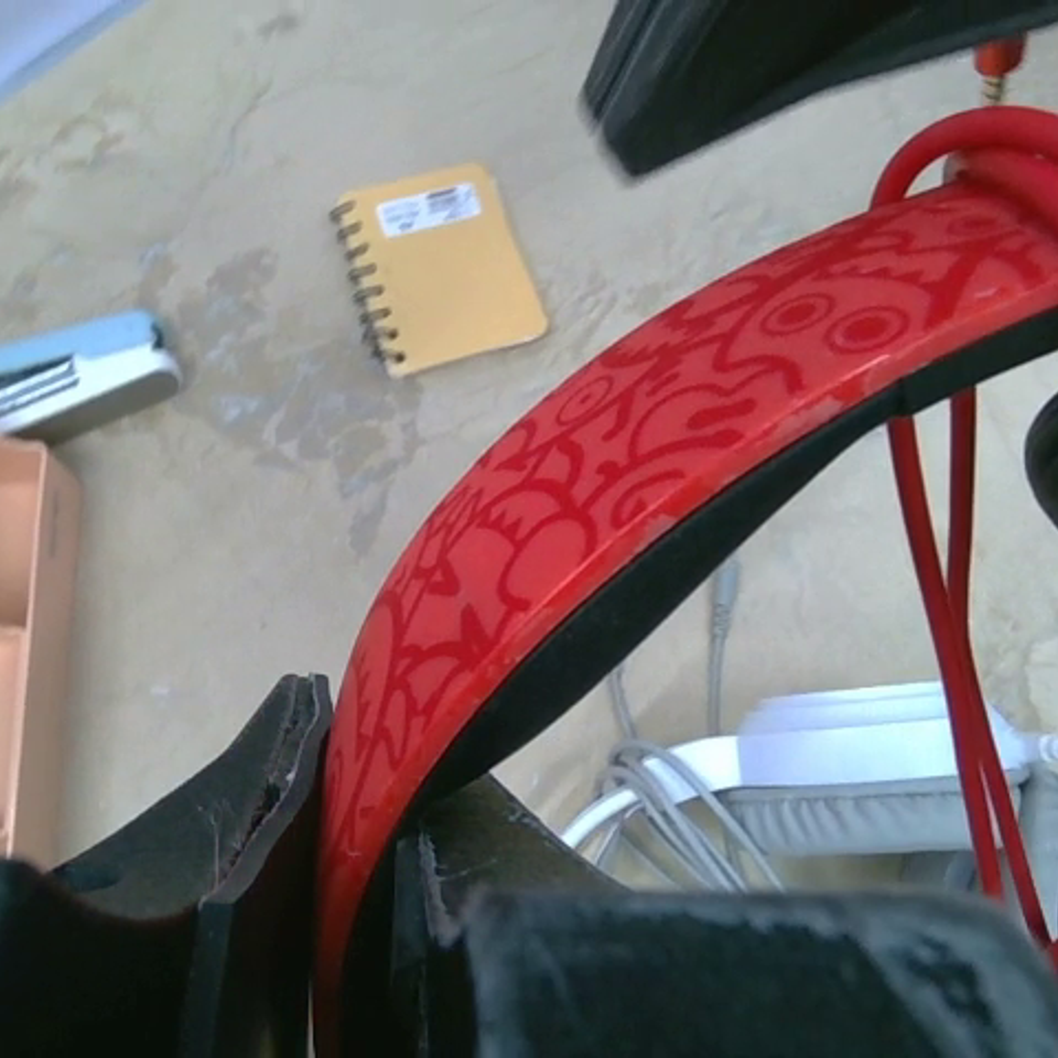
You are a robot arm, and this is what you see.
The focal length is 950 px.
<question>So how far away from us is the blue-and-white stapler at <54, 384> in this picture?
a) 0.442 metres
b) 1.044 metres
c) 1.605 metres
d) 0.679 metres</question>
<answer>a)</answer>
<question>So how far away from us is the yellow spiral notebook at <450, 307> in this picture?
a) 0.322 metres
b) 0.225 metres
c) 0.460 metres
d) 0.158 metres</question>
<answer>c)</answer>
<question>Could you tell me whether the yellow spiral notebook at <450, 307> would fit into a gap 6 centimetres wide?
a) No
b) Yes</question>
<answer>a)</answer>
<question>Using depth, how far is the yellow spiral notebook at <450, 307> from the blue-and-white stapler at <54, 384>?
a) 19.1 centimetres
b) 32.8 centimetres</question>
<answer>a)</answer>
